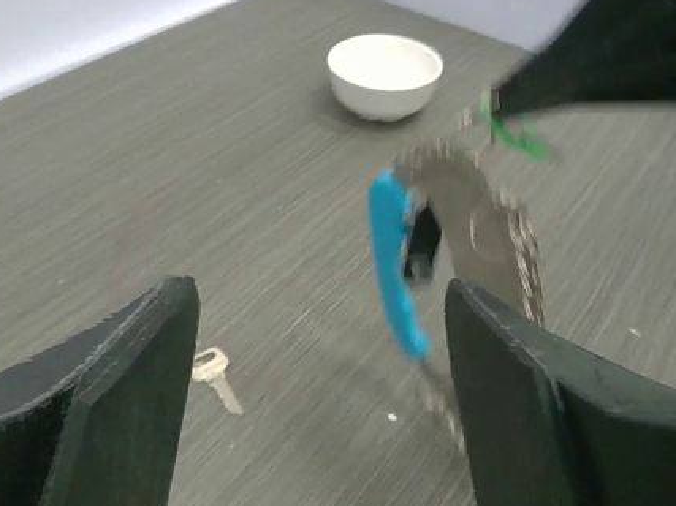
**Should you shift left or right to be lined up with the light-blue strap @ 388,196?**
right

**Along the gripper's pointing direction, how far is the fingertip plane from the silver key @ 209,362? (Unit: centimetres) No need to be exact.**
10

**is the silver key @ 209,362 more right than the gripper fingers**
No

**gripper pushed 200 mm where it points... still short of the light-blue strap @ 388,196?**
No

